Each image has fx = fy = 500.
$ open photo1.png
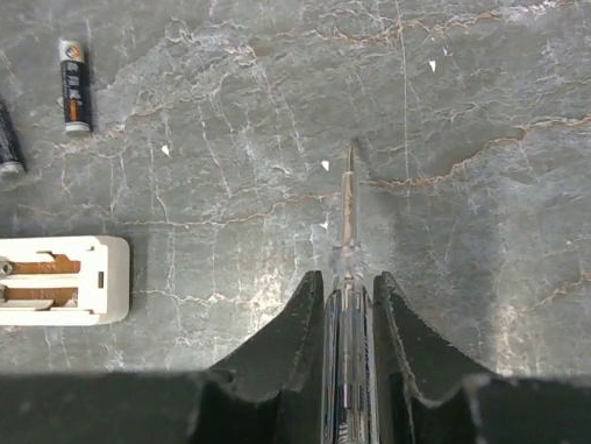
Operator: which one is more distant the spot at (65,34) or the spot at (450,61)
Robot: spot at (65,34)
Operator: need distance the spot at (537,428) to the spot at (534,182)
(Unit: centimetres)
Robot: 16.7
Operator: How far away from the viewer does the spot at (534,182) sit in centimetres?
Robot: 17.7
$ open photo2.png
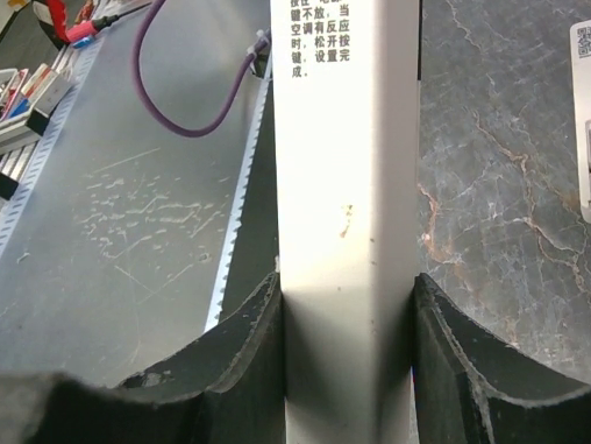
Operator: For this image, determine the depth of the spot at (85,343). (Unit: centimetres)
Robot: 45.8
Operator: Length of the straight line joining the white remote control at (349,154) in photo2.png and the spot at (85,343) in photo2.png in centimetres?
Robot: 41.6
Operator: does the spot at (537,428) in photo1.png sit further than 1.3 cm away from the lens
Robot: Yes
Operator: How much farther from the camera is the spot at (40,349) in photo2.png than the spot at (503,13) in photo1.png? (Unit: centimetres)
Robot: 30.2
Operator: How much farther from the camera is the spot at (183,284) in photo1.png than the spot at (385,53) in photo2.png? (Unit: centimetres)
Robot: 11.5
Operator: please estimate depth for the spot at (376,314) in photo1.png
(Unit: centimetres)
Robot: 10.8
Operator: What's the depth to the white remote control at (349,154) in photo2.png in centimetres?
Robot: 10.9
